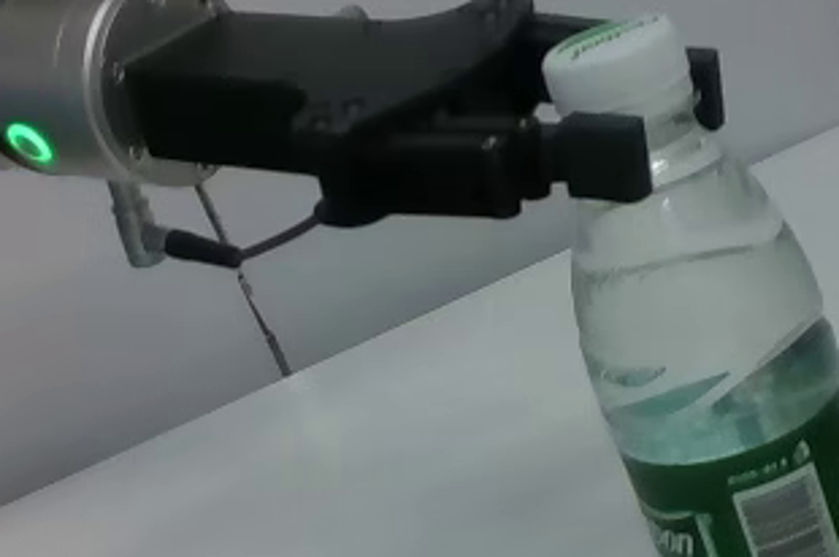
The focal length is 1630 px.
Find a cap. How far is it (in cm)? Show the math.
Position in the image: (621, 66)
Opposite edges: (547, 88), (685, 58)
Size in pixels = √((685 − 547)² + (88 − 58)²) = 141 px
Actual size ≈ 3.1 cm
Distance from the camera = focal length × actual size / size in pixels = 1630 × 3.1 / 141 = 35.8 cm
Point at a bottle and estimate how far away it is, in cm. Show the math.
Position in the image: (713, 358)
Opposite edges: (604, 411), (833, 334)
Size in pixels = √((833 − 604)² + (411 − 334)²) = 242 px
Actual size ≈ 5.8 cm
Distance from the camera = focal length × actual size / size in pixels = 1630 × 5.8 / 242 = 39.1 cm
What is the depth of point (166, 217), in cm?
79.8
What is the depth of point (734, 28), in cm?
84.7
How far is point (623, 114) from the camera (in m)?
0.36
